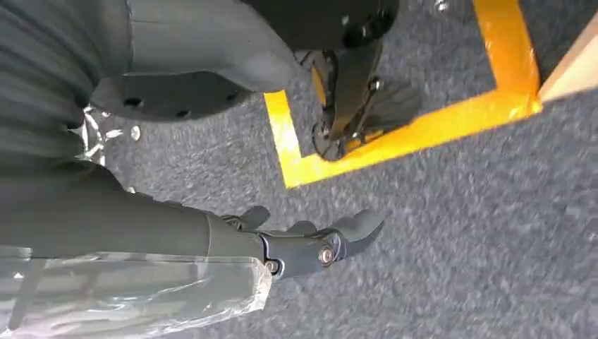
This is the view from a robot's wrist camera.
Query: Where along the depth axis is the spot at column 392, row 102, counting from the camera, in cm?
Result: 60.9 cm
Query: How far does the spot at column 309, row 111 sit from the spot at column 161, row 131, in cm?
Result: 49.0 cm
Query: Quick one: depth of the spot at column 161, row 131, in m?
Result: 0.929 m
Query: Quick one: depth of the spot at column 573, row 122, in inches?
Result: 18.9 in
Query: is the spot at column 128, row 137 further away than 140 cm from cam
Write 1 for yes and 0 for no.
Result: 0
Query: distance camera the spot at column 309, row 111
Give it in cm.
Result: 72.7 cm
